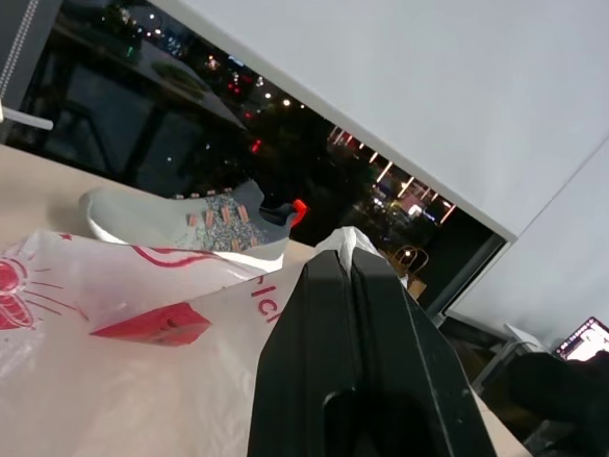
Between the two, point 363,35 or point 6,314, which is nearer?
point 6,314

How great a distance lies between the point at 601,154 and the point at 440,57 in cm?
64.9

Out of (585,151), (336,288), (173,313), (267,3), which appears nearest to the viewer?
(336,288)

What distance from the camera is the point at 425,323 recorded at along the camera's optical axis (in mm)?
65

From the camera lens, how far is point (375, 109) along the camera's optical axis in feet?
2.936

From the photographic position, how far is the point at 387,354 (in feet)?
0.198

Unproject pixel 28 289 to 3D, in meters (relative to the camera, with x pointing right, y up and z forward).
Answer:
(-0.098, -0.022, 0.143)

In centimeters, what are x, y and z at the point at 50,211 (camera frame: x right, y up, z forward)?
(-25.9, 1.7, 41.2)

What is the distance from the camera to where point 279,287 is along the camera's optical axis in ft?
0.354

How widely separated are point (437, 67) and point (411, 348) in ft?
3.091

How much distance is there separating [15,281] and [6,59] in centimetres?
59.5

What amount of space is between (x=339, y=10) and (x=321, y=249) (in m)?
0.779

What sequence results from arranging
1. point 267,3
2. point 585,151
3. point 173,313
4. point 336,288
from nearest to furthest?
point 336,288 → point 173,313 → point 267,3 → point 585,151

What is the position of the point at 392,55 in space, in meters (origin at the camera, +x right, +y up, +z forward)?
(0.181, 0.355, 0.843)

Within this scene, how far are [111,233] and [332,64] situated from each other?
1.887 feet

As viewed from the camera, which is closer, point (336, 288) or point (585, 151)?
point (336, 288)

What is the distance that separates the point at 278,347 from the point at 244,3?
755mm

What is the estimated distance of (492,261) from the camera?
128.4 cm

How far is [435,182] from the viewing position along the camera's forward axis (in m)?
1.050

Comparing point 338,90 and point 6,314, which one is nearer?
point 6,314

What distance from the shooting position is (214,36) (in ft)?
2.315

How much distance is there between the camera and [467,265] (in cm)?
130.6

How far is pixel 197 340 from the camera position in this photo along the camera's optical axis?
0.123 meters
